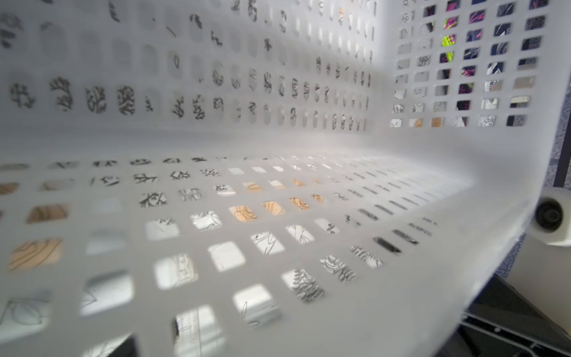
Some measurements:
Is the spot at (63, 142) nearer to the camera than the spot at (244, 77), or the other way round? Format: JSON
=> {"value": "spot at (63, 142)"}
Which is the far one, the spot at (171, 40) or the spot at (453, 51)? Format: JSON
=> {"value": "spot at (453, 51)"}
Give the depth of the spot at (90, 97) relative to the camera. [cm] Format: JSON
=> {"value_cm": 8.6}
Please identify which of the spot at (524, 158) and the spot at (148, 44) is nearest the camera. Format: JSON
=> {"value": "spot at (148, 44)"}
Work out how far the spot at (148, 44) is from the spot at (171, 40). [cm] Format: JSON
=> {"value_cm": 0.9}
